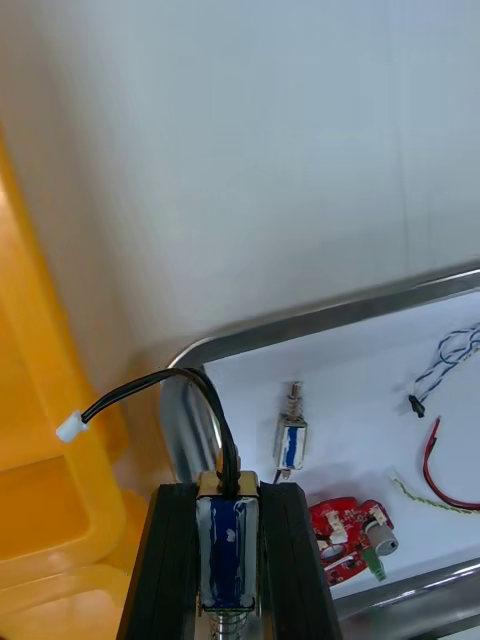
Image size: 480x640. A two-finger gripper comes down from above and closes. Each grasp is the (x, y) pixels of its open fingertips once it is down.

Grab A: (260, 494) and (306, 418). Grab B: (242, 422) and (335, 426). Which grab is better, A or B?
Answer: B

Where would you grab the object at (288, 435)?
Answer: [[260, 420], [319, 425]]

